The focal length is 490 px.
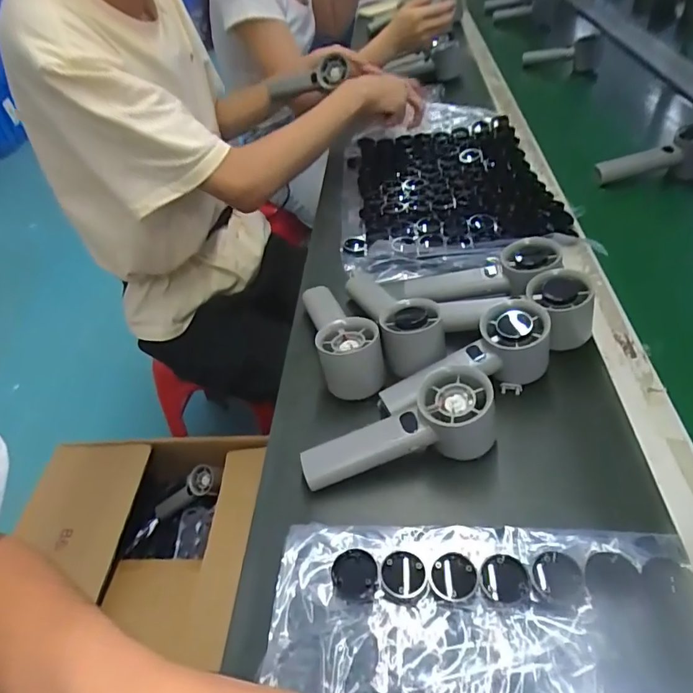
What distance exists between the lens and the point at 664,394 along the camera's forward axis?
416 millimetres

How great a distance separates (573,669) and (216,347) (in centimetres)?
70.2

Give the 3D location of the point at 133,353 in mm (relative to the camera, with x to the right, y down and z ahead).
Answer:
(-1143, 38, 2608)

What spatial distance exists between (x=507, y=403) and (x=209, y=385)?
1.967 ft

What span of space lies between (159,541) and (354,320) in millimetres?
737

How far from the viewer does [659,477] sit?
37.5 centimetres

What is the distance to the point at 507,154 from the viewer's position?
2.423 ft

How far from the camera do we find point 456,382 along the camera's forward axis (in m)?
0.38

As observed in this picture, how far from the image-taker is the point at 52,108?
589 millimetres

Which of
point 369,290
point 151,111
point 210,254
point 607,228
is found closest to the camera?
point 369,290

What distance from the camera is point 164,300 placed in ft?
2.73

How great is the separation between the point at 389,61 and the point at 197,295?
2.290ft

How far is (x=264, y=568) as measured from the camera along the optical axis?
382 millimetres

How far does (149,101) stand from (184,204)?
0.16 meters

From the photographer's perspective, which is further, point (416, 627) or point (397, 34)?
point (397, 34)

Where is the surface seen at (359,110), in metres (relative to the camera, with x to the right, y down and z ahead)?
(0.022, -0.380, 0.783)

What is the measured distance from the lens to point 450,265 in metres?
0.56

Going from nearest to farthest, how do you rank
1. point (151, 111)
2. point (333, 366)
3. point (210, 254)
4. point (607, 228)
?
1. point (333, 366)
2. point (151, 111)
3. point (607, 228)
4. point (210, 254)

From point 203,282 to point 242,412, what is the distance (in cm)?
61.0

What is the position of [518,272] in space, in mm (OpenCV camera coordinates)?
(169, -73, 477)

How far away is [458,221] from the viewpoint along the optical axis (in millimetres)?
613

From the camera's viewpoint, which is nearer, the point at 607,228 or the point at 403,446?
the point at 403,446

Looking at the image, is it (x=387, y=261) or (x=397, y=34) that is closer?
(x=387, y=261)
